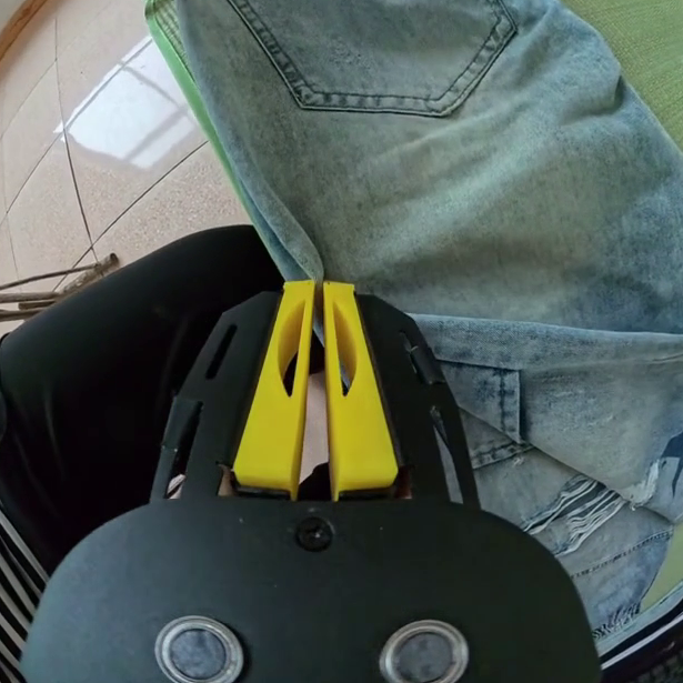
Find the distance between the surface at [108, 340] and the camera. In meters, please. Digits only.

0.187

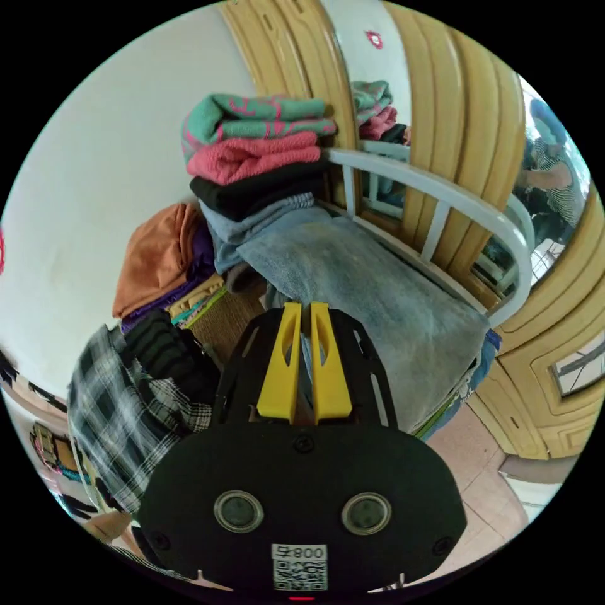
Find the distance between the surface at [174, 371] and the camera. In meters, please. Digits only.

0.199

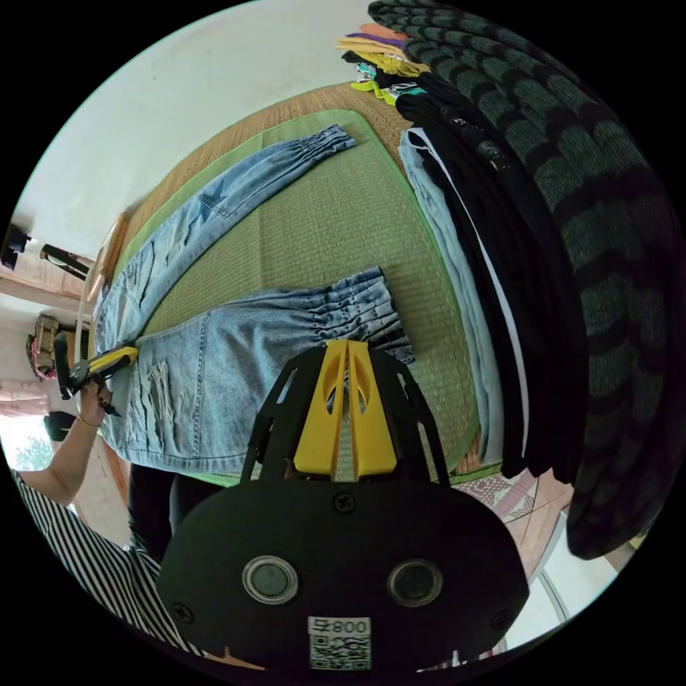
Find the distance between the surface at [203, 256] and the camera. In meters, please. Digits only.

0.256

